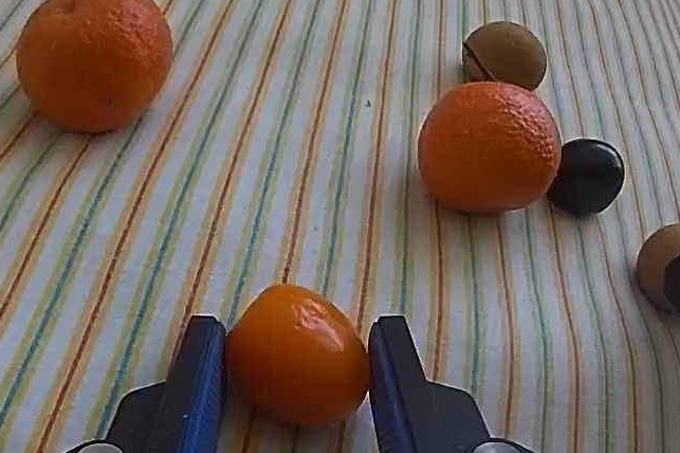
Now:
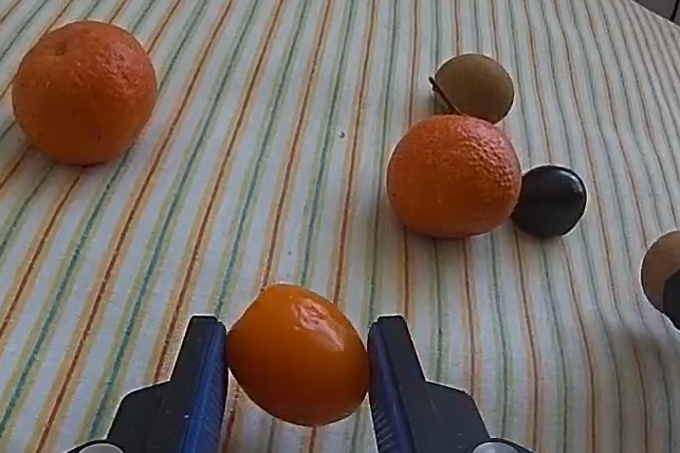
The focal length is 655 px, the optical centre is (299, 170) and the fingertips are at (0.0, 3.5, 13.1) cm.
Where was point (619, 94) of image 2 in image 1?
[648, 69]
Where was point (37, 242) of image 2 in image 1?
[41, 216]
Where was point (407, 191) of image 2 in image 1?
[440, 162]
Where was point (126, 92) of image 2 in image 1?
[140, 53]
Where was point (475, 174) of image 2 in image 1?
[515, 144]
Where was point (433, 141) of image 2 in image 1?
[469, 108]
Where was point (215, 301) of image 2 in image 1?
[235, 280]
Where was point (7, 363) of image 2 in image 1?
[8, 348]
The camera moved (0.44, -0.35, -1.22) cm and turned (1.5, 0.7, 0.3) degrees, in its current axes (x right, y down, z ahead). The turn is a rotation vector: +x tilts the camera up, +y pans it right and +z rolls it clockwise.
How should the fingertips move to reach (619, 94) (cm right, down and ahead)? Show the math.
In image 1: (648, 69)
Lens distortion: too large to triangulate
Depth by eye ≈ 26.6 cm
Right of the camera ≈ 14.3 cm
Down from the camera ≈ -3.4 cm
From the fingertips = (right, down, depth) - fingertips = (14.3, -3.4, 26.6) - (0.0, 3.5, 13.1) = (14.3, -6.9, 13.5) cm
Between the fingers? no
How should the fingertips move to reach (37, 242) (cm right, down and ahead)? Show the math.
In image 1: (41, 216)
Lens distortion: too large to triangulate
Depth by eye ≈ 15.1 cm
Right of the camera ≈ -6.4 cm
Down from the camera ≈ 1.8 cm
From the fingertips = (right, down, depth) - fingertips = (-6.4, 1.8, 15.1) - (0.0, 3.5, 13.1) = (-6.4, -1.7, 2.0) cm
Between the fingers? no
